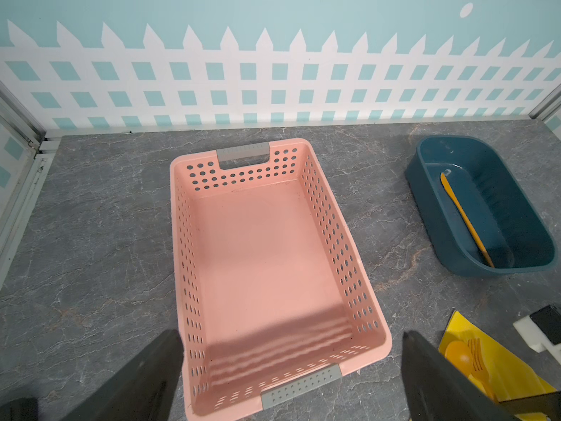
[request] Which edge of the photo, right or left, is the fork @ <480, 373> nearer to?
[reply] right
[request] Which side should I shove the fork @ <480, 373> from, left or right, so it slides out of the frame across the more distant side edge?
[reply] right
